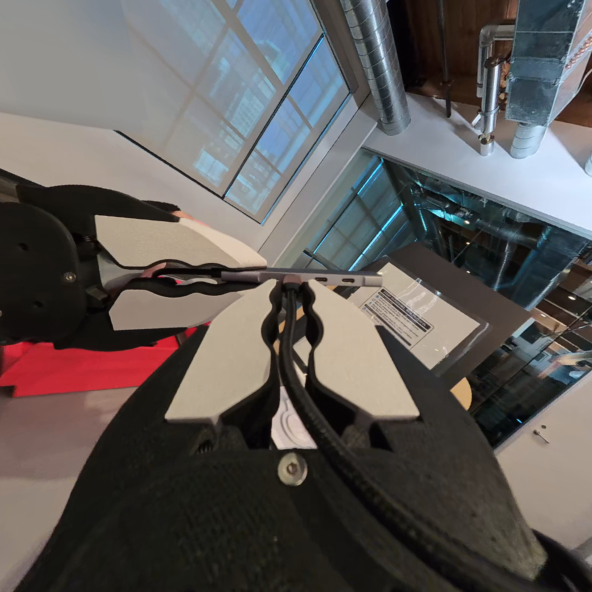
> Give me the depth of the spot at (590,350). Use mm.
3023
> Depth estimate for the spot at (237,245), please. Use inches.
5.9
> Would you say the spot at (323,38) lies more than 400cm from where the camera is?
no
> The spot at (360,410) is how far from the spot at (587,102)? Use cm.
364.9
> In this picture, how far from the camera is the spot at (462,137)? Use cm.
263.2
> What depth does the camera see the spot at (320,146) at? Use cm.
335.4
